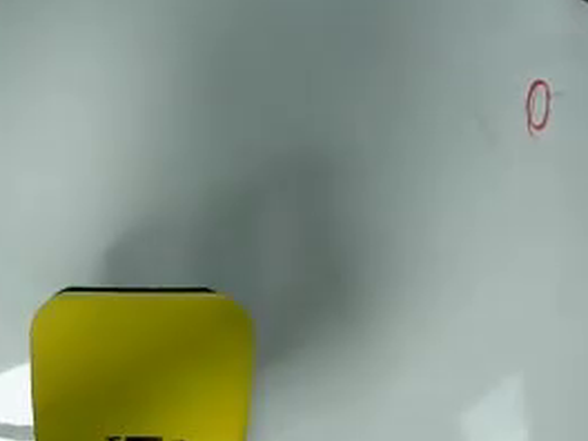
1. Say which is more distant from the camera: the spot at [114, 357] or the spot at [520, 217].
That's the spot at [520, 217].
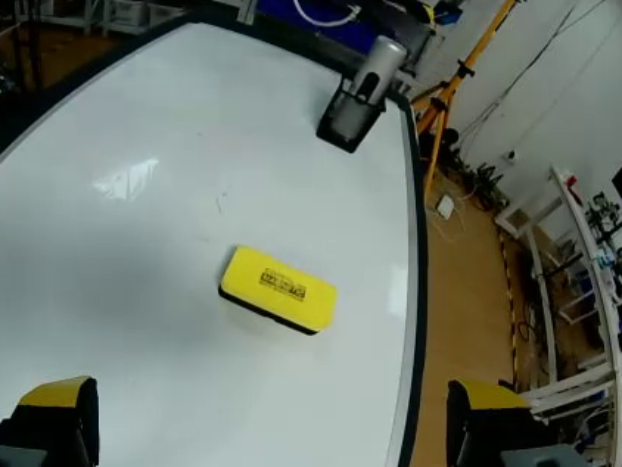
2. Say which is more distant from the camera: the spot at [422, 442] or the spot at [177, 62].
That's the spot at [422, 442].
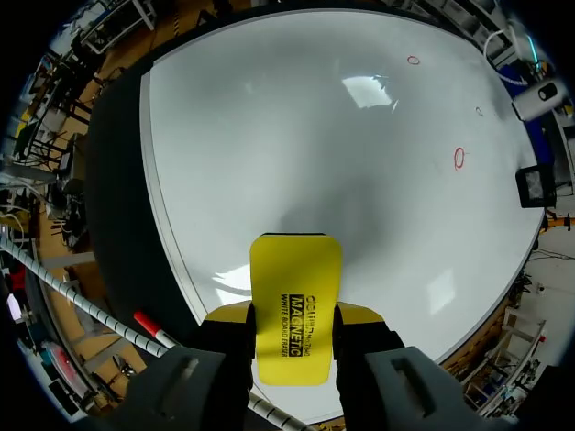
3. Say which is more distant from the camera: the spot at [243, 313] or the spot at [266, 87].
That's the spot at [266, 87].
